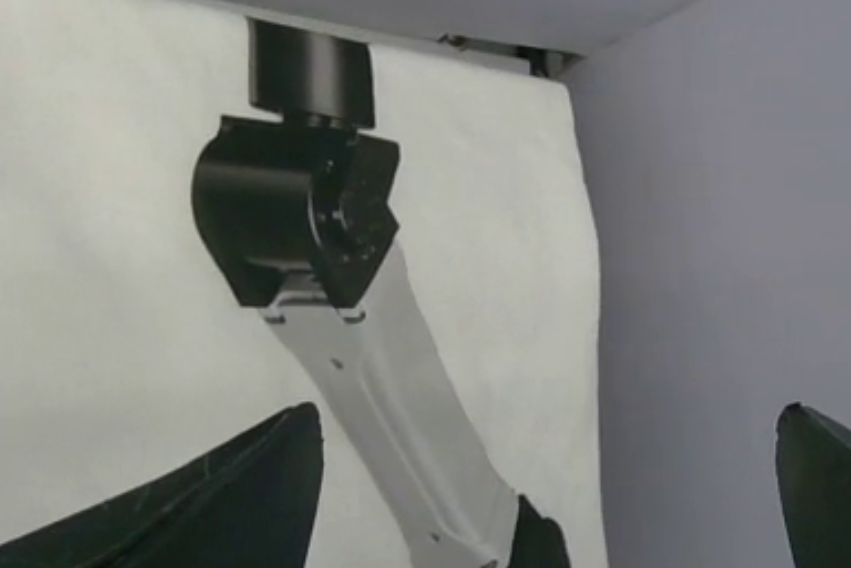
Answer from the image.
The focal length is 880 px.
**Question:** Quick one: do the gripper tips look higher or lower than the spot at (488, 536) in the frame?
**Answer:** In the frame, the gripper tips appear higher than the spot at (488, 536).

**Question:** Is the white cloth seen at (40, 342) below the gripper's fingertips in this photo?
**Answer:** No.

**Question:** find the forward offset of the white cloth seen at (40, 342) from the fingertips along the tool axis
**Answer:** 43 mm ahead.

